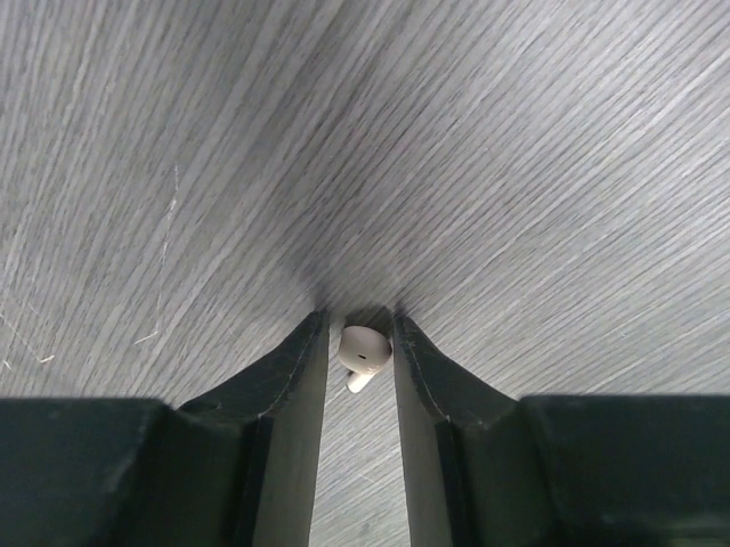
Tell me how far into the scene the spot at pixel column 602, row 109 sits, measured from the camera. I need it in centimeters. Digits only. -> 10.7
For the spot at pixel column 67, row 328 and the spot at pixel column 205, row 207, which is farther from the camera? -> spot at pixel column 67, row 328
Report the depth value at the spot at pixel column 162, row 233. I need it in centimeters. Digits only. -> 13.6
If you stretched a string from the spot at pixel column 162, row 233 straight to the spot at pixel column 602, row 109, how long would it be? I need it in centimeters. Digits only. -> 12.6
distance from camera to the spot at pixel column 427, row 234? I need it in centimeters. Digits only. -> 13.0
